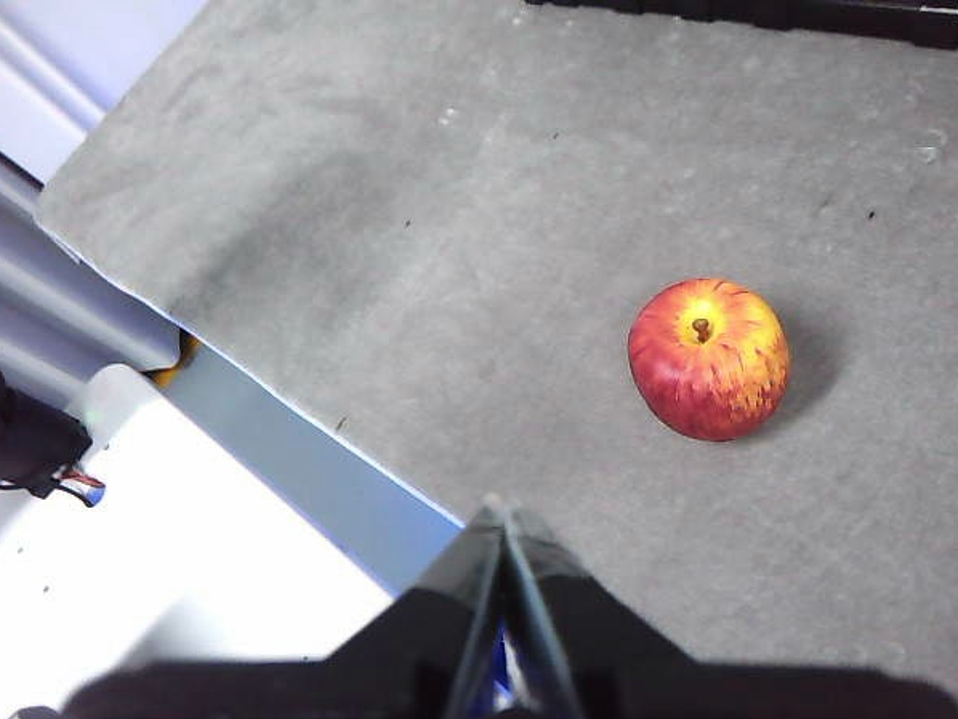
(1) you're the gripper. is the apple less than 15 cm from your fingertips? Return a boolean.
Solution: false
